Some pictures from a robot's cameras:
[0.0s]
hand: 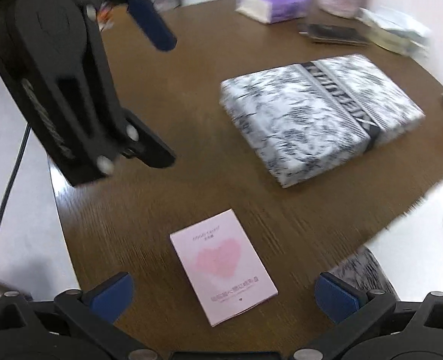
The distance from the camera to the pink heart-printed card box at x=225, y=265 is 250 millimetres.
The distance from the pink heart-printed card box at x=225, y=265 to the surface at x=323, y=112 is 225 millimetres.
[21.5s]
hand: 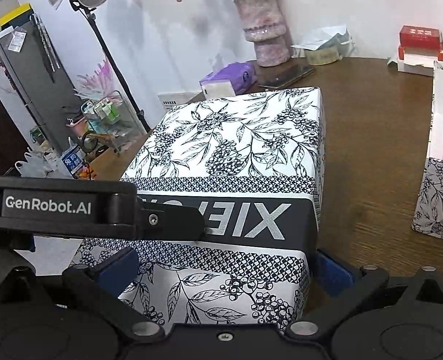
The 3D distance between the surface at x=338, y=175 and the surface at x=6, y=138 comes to 3566 millimetres.
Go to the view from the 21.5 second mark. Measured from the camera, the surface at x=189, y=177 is 175 millimetres away.
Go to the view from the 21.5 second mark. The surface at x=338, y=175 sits 354 millimetres from the camera.
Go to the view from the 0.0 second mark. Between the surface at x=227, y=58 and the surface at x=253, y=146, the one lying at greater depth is the surface at x=227, y=58.
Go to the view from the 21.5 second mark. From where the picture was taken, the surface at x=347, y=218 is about 298 millimetres away.
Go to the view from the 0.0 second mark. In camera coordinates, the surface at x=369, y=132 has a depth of 321 millimetres.
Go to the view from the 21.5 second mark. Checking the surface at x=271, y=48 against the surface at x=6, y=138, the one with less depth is the surface at x=271, y=48.
